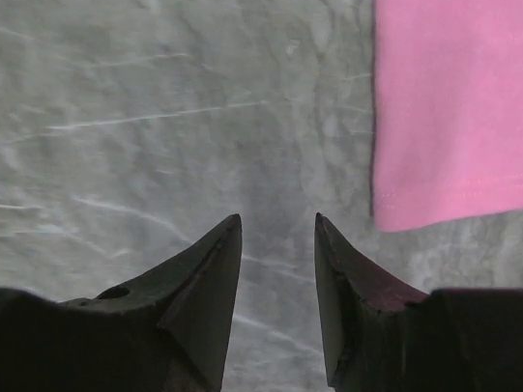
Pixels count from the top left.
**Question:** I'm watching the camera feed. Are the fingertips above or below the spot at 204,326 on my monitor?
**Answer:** above

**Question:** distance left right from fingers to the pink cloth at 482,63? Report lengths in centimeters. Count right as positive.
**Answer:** +8.2

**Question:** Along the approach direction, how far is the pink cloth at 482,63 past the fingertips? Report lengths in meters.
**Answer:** 0.051

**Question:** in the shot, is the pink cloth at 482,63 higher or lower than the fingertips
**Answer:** higher

